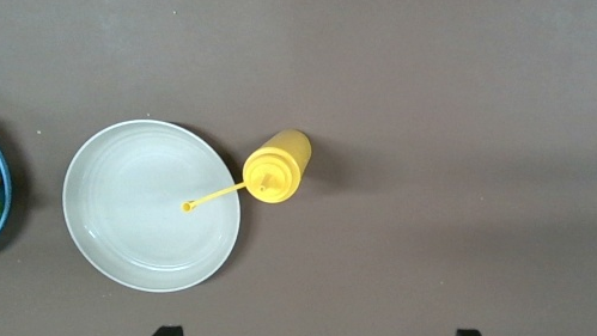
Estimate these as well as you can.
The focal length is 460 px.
Please work out how wide the plate at [129, 178] is. Roughly is fine.
Answer:
Approx. 0.19 metres
I'd like the distance from the camera to the plate at [129, 178]. Roughly is fine.
Answer:
Approx. 0.52 metres
